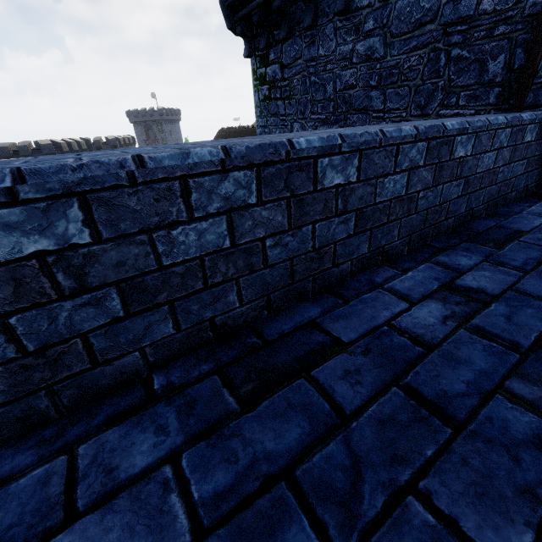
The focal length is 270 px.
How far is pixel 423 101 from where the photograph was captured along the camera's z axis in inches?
199

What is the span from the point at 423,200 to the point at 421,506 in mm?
2117

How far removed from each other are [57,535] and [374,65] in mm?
7517

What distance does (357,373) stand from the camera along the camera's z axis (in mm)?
1322

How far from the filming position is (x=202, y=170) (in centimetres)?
119

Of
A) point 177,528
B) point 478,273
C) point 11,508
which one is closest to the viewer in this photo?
point 177,528

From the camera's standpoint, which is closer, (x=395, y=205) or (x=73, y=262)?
(x=73, y=262)

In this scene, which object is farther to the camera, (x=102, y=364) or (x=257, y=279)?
(x=257, y=279)

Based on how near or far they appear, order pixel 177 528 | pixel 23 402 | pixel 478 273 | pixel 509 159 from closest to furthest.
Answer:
pixel 177 528 → pixel 23 402 → pixel 478 273 → pixel 509 159

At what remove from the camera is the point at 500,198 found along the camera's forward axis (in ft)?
10.5

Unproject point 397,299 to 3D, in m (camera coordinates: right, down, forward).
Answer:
(0.86, 0.19, 1.83)

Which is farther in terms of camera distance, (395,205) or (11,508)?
(395,205)

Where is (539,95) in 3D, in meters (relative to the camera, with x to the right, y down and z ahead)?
(3.66, -2.40, 3.71)

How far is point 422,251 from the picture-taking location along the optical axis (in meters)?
2.49

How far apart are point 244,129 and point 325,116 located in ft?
137

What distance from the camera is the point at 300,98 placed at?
7.60 meters

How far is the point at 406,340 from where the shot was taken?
1483 millimetres

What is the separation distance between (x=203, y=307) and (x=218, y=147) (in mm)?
798

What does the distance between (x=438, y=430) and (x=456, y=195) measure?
2.33 metres

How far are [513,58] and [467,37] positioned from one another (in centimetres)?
81

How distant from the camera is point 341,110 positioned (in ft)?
21.7

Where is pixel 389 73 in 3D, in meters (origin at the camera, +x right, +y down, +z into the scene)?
(2.38, -3.95, 5.41)

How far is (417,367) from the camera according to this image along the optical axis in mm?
1309
